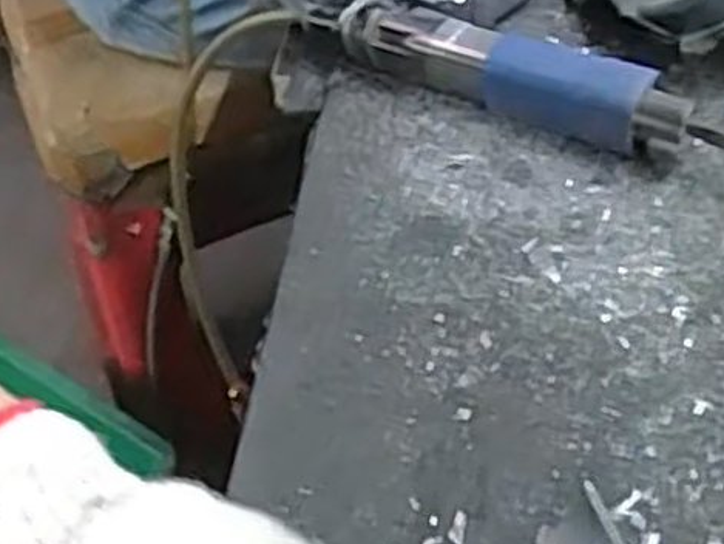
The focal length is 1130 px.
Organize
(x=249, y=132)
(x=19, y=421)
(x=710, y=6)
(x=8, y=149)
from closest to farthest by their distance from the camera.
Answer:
(x=19, y=421) < (x=710, y=6) < (x=249, y=132) < (x=8, y=149)

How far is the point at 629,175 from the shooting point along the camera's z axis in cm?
45.1

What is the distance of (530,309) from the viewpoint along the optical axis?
0.412 m

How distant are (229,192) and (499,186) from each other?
23.52 inches

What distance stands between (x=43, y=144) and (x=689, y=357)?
0.687m

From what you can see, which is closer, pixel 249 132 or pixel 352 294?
pixel 352 294

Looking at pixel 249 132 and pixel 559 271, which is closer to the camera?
pixel 559 271

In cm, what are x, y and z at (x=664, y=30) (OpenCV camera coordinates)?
(13.6, -10.9, 49.6)

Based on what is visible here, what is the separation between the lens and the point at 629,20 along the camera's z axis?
0.504 m

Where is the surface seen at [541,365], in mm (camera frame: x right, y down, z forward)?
(62, 32, 393)

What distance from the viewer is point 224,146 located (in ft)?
3.189

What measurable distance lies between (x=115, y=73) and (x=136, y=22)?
60mm

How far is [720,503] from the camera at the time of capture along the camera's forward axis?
0.347 meters

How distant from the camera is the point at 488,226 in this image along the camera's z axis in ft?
1.456

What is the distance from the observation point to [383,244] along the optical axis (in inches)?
17.50

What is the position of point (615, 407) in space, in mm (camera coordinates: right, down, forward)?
(85, 45, 378)

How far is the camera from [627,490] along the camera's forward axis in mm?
356

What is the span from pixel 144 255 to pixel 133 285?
0.122 feet

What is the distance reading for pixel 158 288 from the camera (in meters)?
1.008

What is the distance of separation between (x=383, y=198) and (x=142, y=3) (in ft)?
1.664

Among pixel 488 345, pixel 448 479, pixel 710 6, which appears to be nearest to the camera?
pixel 448 479

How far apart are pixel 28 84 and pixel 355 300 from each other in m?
0.662
